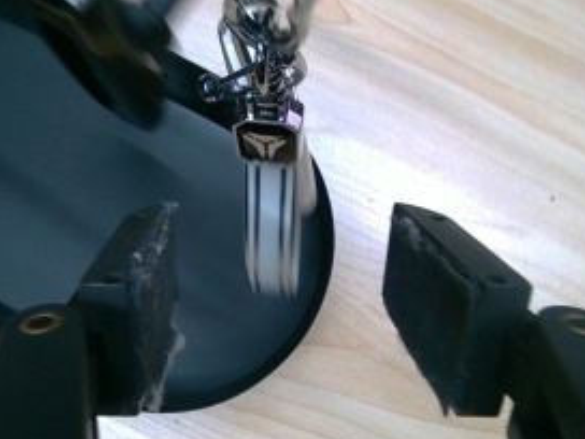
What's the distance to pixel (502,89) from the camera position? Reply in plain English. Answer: I'd say 266 mm.
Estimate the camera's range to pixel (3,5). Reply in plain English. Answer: 241 mm from the camera.
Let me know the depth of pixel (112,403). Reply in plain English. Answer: It's 74 mm away.
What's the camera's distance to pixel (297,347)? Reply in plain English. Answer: Somewhere near 233 mm.
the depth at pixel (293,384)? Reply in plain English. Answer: Depth: 229 mm.
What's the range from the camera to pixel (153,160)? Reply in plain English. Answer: 238 mm.
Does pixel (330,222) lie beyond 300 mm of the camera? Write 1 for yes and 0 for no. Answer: 0
